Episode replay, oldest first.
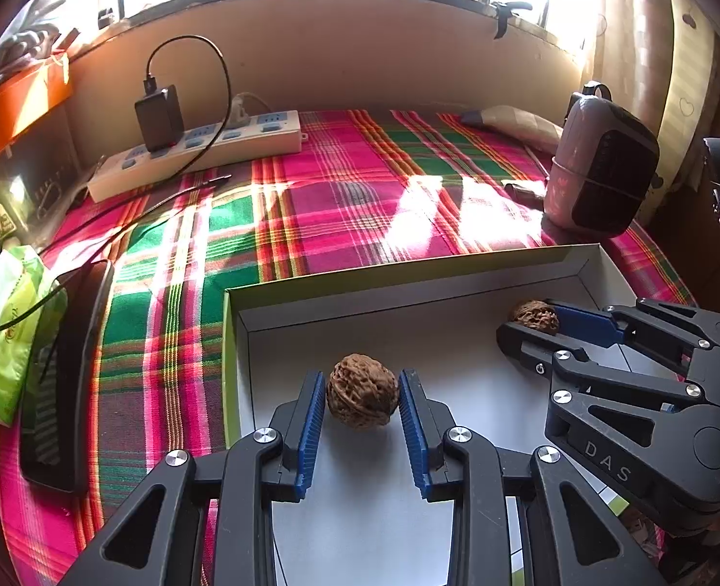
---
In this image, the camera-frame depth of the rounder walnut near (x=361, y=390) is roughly 102 millimeters.
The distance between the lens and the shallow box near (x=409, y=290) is 151 millimeters.
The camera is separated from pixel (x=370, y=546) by 89 millimeters.
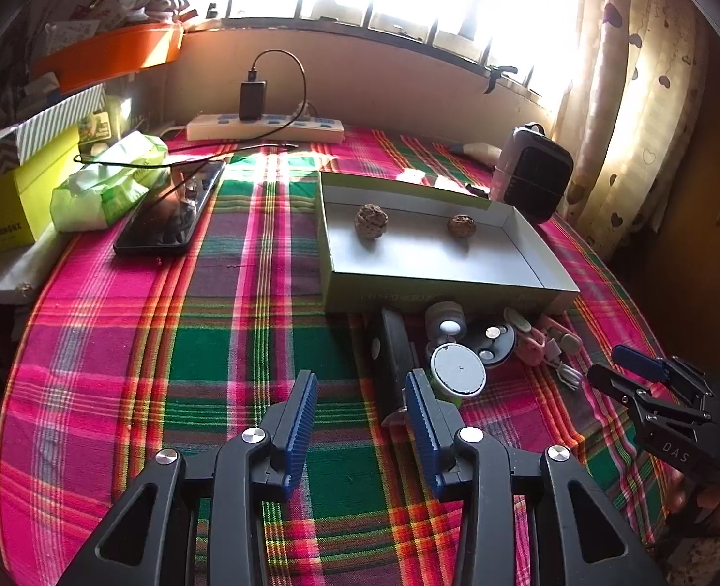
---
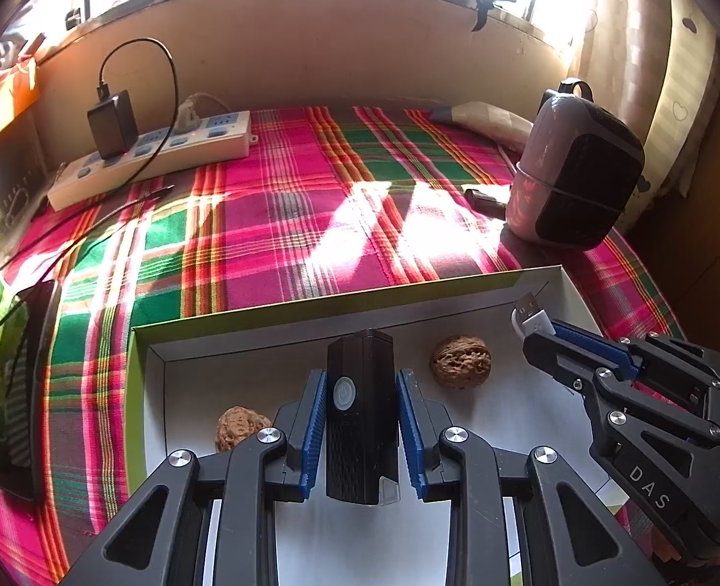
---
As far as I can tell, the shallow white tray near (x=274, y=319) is 128 millimeters from the camera.
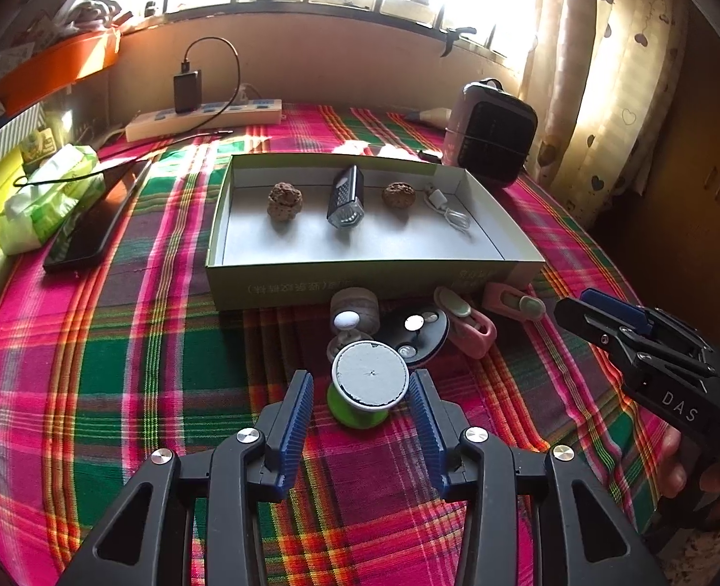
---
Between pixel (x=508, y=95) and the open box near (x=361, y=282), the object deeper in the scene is pixel (x=508, y=95).
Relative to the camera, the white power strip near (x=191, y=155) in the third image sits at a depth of 230 millimeters.
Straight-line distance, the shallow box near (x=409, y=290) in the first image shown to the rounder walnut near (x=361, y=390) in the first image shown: 66 millimeters.
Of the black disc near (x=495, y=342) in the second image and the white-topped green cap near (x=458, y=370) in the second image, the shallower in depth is the white-topped green cap.
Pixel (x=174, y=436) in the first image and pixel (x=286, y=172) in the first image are 226 millimeters apart.
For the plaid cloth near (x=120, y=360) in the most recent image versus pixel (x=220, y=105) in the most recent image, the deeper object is pixel (x=220, y=105) in the most recent image.
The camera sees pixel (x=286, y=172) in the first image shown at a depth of 249 millimeters.
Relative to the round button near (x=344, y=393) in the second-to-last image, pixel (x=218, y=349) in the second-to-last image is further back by 28 millimeters.
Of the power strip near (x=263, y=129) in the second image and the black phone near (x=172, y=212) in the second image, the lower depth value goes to the black phone.
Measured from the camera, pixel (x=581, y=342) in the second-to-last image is 119 millimeters away.
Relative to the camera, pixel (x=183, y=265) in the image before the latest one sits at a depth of 169 millimeters.
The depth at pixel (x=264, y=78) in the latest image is 445 millimeters.
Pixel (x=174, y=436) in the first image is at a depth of 110 millimeters.
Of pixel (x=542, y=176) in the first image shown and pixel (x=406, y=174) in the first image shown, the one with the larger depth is pixel (x=542, y=176) in the first image shown.
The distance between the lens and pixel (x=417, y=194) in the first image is 236 millimeters.
